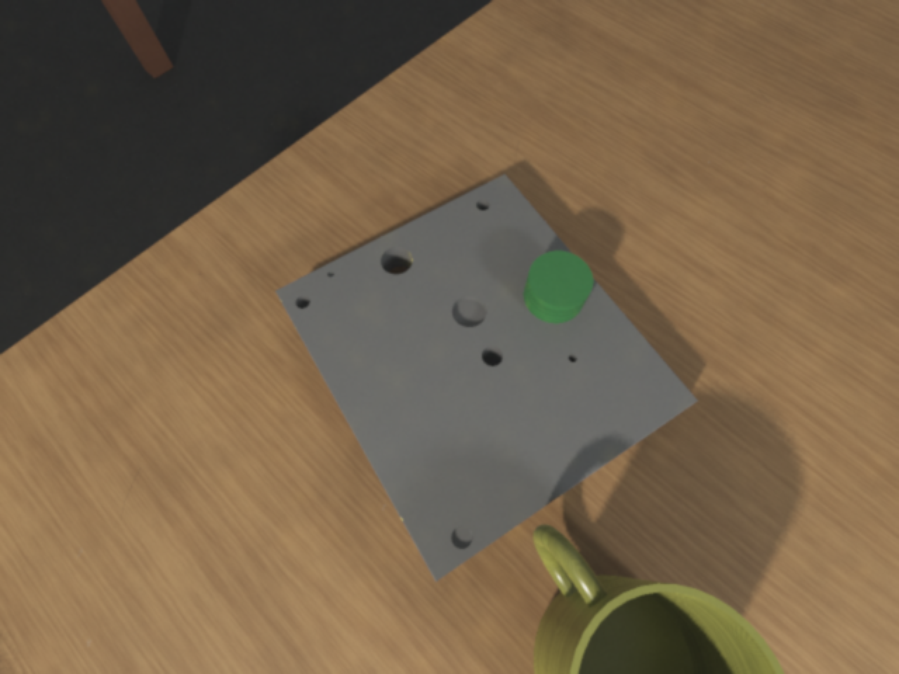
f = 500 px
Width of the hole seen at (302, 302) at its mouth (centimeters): 0.9 cm
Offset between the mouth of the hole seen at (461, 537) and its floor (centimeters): 0.3 cm
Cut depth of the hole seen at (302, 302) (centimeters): 0.9 cm
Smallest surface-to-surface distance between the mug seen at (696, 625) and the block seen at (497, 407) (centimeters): 1.1 cm
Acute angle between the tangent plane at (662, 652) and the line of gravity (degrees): 90 degrees
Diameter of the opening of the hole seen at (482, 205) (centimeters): 1.0 cm
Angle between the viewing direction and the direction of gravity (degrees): 23 degrees
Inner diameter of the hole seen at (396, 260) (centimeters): 2.2 cm
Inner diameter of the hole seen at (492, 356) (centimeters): 1.3 cm
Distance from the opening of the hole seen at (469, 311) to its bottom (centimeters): 0.5 cm
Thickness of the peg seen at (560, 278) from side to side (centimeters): 3.9 cm
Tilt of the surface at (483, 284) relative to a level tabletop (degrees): 0 degrees
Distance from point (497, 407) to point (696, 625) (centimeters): 14.5 cm
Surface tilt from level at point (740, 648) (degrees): 90 degrees
